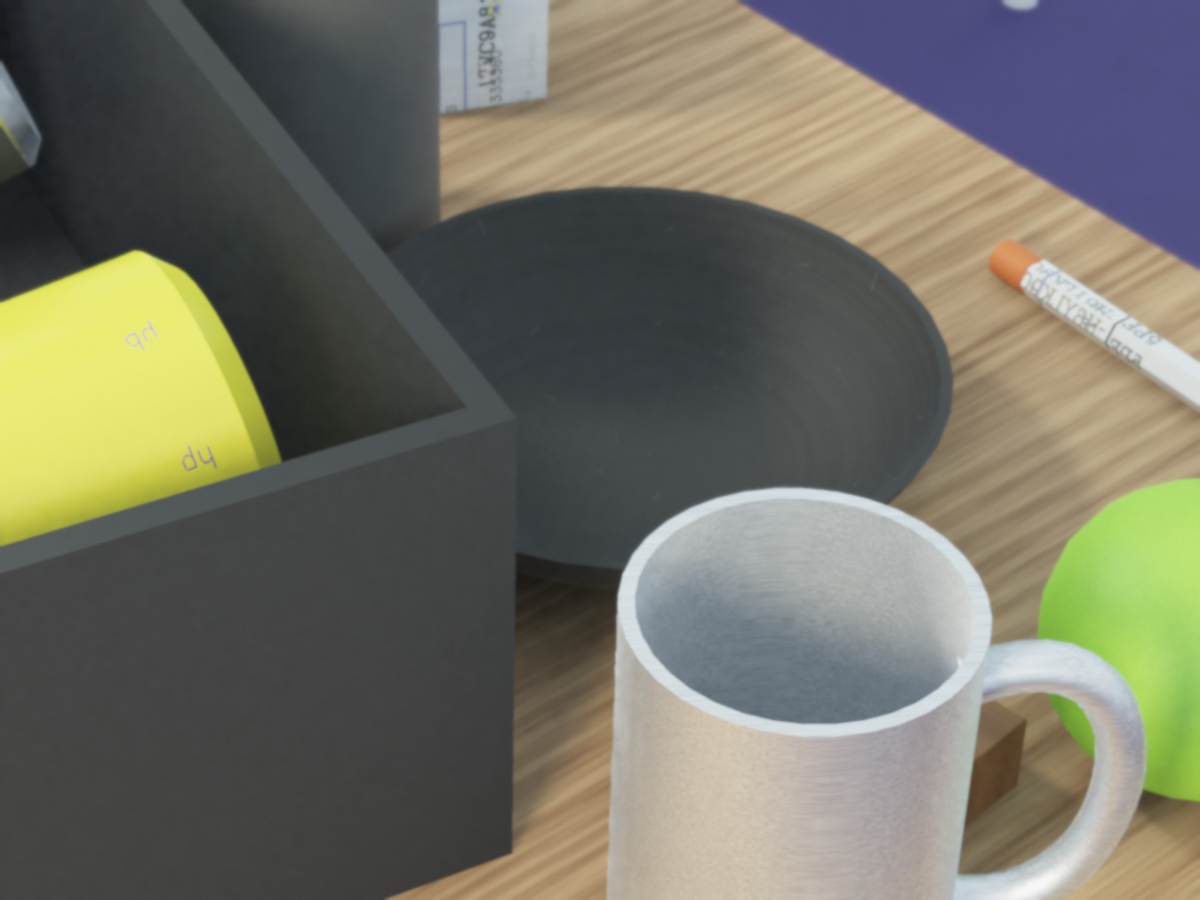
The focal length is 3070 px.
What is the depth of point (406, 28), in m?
0.764
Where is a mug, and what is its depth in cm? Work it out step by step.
Location: (829, 653)
Edges: (615, 694), (1133, 694)
Apparent size = 1133 - 615 = 518 px
Physical size ≈ 10.1 cm
Depth = focal length * physical size / apparent size = 3070 * 10.1 / 518 = 59.9 cm
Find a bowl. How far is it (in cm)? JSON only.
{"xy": [678, 360], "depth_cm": 79.9}
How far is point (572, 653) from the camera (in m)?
0.716
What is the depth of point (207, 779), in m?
0.607
